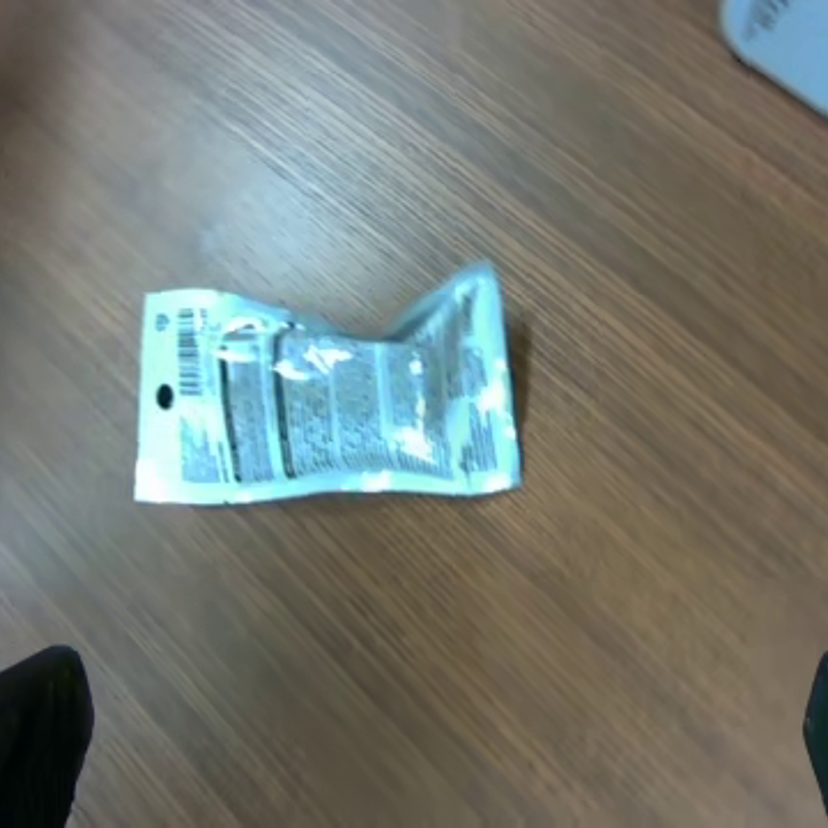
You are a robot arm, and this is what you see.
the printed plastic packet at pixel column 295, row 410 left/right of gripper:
Left.
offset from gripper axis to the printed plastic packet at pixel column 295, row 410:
5.4 cm left; 3.6 cm down.
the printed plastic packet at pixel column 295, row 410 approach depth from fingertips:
16.3 cm.
